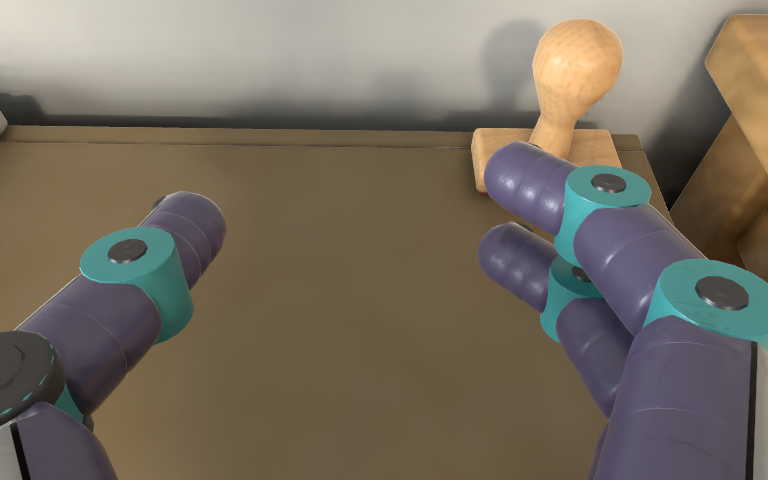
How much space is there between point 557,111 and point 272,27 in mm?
144

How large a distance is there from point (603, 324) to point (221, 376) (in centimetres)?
14.3

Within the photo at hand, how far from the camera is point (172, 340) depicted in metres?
0.21

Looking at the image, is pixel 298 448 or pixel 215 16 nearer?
pixel 298 448

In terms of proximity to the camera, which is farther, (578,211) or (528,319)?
(528,319)

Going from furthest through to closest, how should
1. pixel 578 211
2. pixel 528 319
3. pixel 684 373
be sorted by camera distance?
pixel 528 319, pixel 578 211, pixel 684 373

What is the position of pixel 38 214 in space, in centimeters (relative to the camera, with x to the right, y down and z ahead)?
(-14.8, -1.1, 24.2)

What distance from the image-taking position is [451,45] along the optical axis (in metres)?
0.28

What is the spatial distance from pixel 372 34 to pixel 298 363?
16.6 cm

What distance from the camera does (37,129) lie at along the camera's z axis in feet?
0.90

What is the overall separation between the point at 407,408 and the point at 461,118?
18.2cm

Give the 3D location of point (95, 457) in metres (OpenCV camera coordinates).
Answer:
(-0.035, 0.027, 0.069)

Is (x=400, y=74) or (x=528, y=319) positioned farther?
(x=400, y=74)

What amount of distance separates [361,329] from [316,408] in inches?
1.32

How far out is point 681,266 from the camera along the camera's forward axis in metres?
0.08

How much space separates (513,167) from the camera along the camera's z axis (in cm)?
10.4

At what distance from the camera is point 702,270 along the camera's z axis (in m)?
0.08

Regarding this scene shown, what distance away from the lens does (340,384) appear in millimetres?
197

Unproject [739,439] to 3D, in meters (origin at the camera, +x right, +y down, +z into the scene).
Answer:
(0.035, 0.020, 0.055)

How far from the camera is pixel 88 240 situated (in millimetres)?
234

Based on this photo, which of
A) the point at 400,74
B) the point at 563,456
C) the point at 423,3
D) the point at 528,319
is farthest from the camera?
the point at 400,74

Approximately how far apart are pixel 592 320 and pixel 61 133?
0.27m

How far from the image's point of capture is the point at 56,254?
22.9cm
